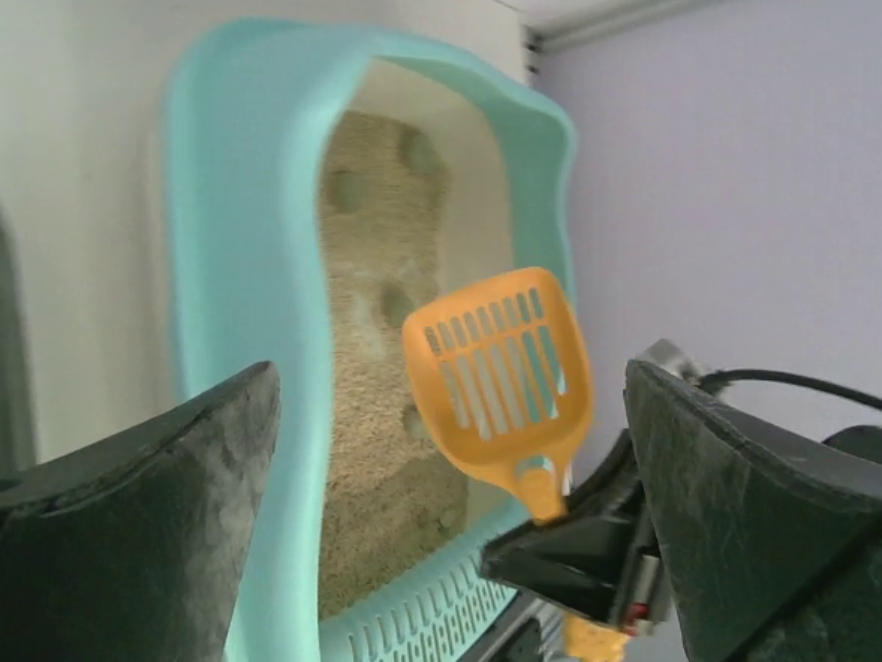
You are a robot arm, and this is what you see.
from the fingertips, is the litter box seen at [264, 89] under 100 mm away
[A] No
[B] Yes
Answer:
A
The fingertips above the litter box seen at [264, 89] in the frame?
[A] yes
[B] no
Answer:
B
